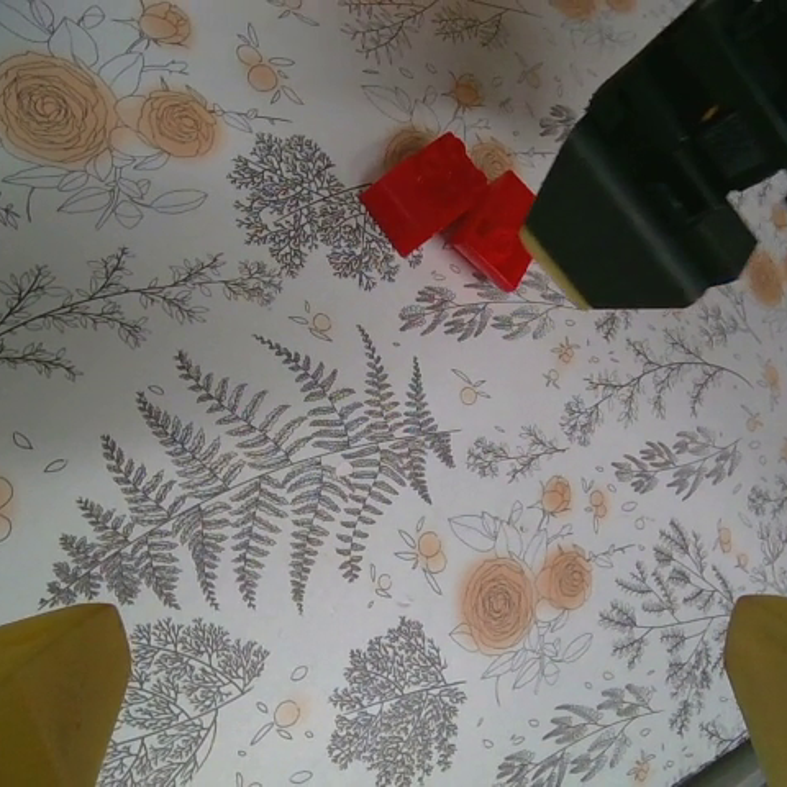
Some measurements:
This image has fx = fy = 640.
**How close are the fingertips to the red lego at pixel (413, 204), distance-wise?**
Roughly 20.6 cm

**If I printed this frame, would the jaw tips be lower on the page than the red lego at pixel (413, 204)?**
Yes

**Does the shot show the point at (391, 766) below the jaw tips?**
Yes

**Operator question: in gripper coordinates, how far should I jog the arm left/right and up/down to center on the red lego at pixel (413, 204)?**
Left by 0.3 cm and up by 2.7 cm

